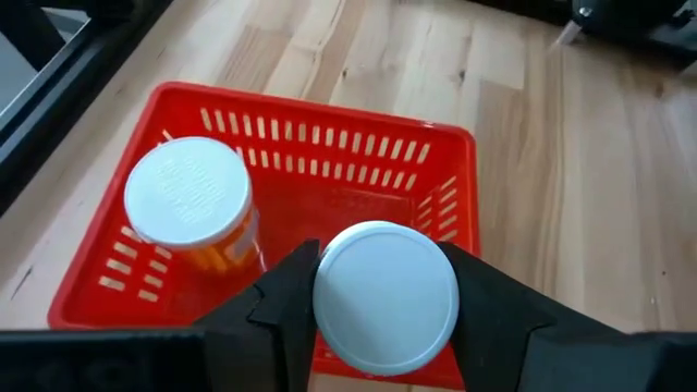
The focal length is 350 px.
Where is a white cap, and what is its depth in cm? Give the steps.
Position in the image: (386, 295)
Opposite edges: (314, 298), (457, 298)
Span in pixels = 457 - 314 = 143 px
Real span ≈ 3.5 cm
Depth = focal length * real span / span in pixels = 350 * 3.5 / 143 = 8.6 cm
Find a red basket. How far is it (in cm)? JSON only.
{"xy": [350, 167], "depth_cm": 19.5}
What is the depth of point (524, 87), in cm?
26.8
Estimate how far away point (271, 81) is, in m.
0.24
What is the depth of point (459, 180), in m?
0.17
